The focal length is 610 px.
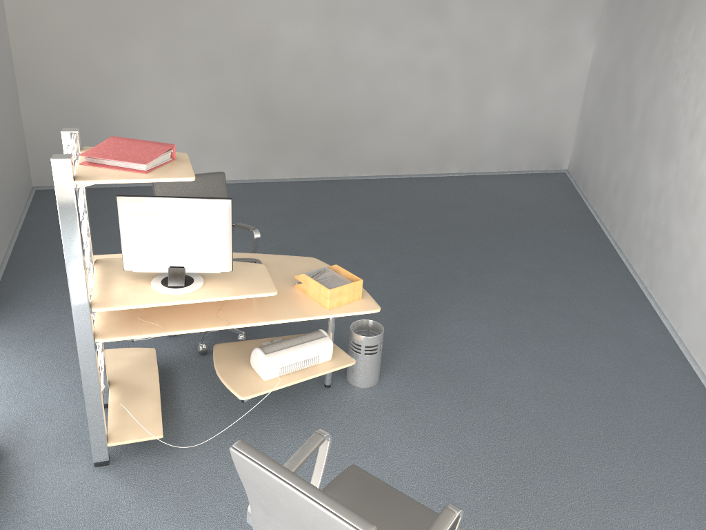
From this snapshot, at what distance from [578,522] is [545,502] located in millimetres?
171

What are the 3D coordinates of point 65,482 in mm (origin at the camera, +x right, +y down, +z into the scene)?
(-1378, 1044, 2935)

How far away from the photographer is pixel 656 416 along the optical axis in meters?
3.72

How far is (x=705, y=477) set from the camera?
3.27 meters

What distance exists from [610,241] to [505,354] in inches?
112

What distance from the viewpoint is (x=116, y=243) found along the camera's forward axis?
217 inches

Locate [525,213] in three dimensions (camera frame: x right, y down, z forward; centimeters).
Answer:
(199, -59, 705)

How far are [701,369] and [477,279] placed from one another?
1836 mm

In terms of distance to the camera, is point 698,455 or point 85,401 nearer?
point 85,401

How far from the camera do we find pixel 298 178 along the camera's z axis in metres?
7.61

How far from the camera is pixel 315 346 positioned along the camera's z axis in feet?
11.2

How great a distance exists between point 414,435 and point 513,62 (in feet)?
19.6

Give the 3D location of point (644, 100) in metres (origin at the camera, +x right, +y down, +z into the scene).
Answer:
(2.85, -1.61, 5.98)

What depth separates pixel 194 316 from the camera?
9.84 feet

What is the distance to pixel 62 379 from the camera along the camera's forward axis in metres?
3.66

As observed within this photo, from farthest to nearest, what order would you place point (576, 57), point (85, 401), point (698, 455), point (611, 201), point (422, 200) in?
point (576, 57) > point (422, 200) > point (611, 201) > point (698, 455) > point (85, 401)

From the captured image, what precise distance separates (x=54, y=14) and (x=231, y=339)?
4133 mm

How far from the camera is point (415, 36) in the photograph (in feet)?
24.1

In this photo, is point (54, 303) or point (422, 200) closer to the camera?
point (54, 303)

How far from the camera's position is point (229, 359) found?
137 inches

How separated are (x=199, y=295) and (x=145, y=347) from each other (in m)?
1.39

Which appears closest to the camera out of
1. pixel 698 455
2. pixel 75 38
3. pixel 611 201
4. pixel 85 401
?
pixel 85 401
